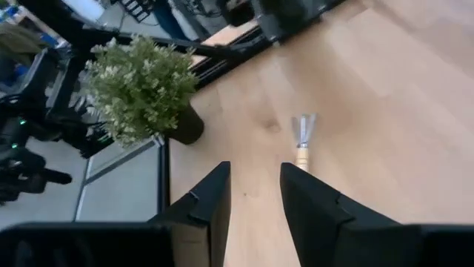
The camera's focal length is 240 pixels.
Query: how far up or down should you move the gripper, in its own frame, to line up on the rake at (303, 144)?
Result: Down 0.080 meters
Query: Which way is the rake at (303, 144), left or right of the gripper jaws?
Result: Right
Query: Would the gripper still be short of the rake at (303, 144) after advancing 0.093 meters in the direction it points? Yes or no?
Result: Yes
